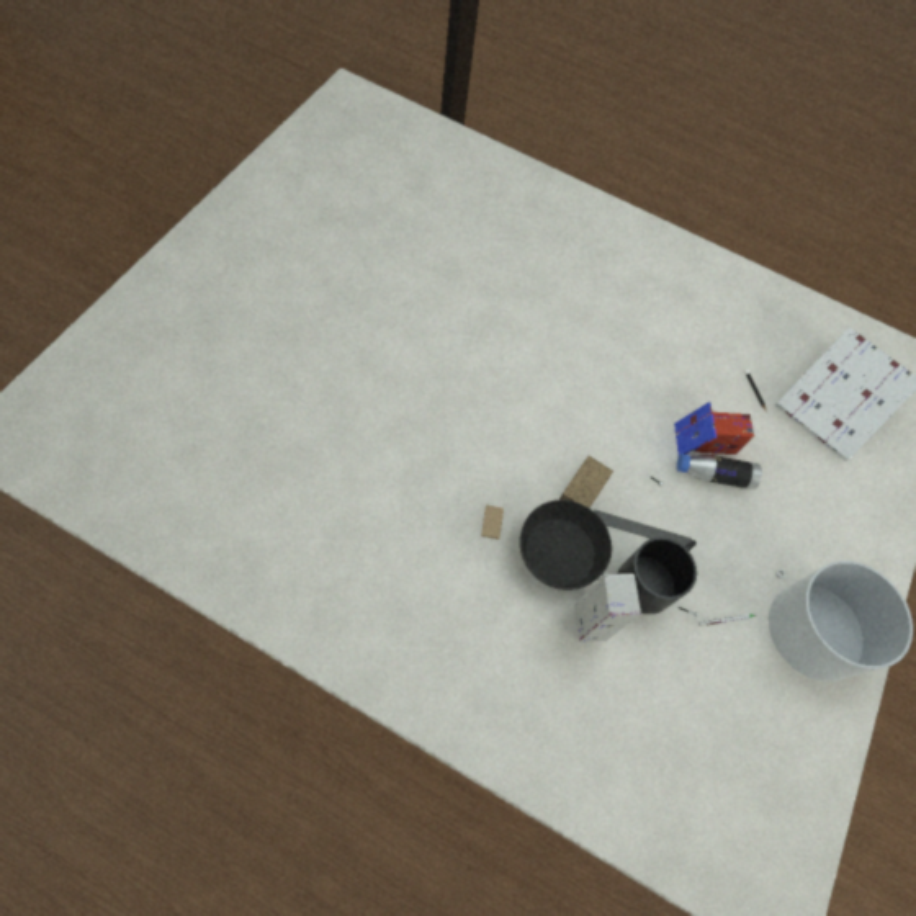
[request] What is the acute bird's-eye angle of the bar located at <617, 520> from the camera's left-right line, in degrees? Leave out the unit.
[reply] 16
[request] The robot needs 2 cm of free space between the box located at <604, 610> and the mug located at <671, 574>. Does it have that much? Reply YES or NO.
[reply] YES
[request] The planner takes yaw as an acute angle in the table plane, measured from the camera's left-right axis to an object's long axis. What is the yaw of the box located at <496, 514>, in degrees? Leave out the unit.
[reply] 81
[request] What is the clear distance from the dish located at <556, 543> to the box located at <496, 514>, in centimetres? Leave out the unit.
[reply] 3
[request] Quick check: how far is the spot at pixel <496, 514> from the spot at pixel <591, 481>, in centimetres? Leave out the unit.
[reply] 16
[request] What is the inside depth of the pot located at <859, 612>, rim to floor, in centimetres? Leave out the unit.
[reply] 11
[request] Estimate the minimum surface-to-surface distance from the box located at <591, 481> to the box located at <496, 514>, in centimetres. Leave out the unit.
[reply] 9
